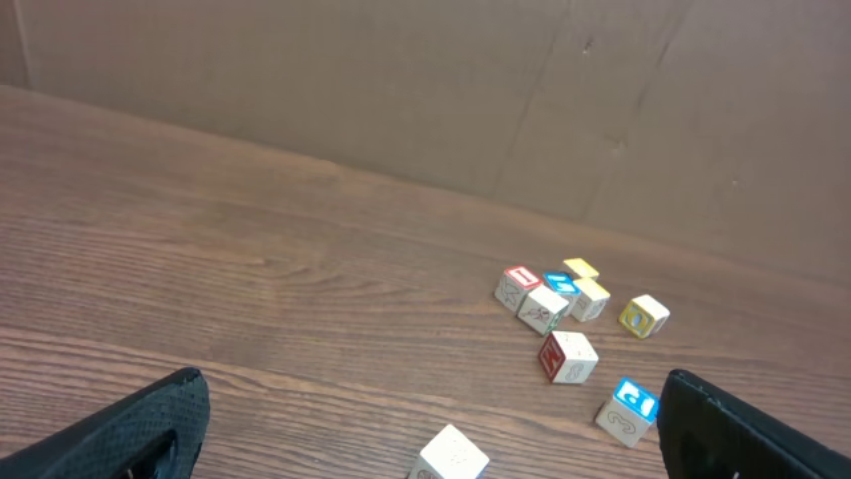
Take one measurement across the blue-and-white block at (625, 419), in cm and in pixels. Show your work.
Actual size ≈ 4.2 cm
Opposite edges: (613, 437), (645, 390)
Apparent size = √((645 - 613)² + (437 - 390)²) = 57 px
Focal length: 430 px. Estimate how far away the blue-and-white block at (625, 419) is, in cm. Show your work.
Depth = focal length × actual size / apparent size = 430 × 4.2 / 57 = 31.7 cm
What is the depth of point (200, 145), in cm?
53.6
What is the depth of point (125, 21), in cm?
52.3
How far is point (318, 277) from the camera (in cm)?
38.0
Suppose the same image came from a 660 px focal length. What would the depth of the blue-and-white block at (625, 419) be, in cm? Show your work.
Depth = focal length × actual size / apparent size = 660 × 4.2 / 57 = 48.6 cm
